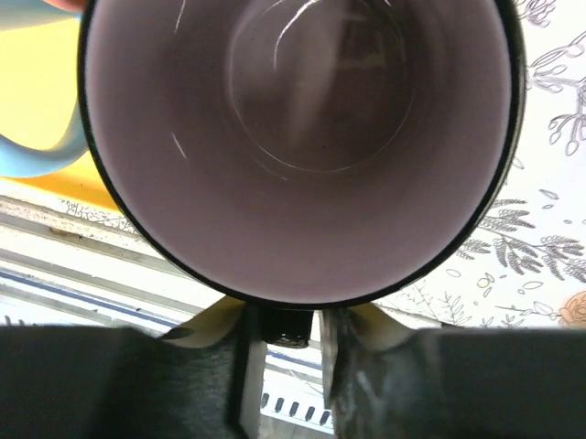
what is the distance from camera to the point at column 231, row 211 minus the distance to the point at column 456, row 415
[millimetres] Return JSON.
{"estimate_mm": 74}
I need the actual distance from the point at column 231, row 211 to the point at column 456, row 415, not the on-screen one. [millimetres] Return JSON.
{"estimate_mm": 83}
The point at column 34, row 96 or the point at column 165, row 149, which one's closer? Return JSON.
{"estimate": "point at column 165, row 149"}
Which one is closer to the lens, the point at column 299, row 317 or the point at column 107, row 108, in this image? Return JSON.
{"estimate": "point at column 107, row 108"}
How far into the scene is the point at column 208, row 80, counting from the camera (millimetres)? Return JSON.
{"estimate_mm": 119}
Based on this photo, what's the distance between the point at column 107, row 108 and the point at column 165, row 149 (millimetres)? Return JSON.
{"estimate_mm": 20}
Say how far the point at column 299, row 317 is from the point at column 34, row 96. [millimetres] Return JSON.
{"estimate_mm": 167}
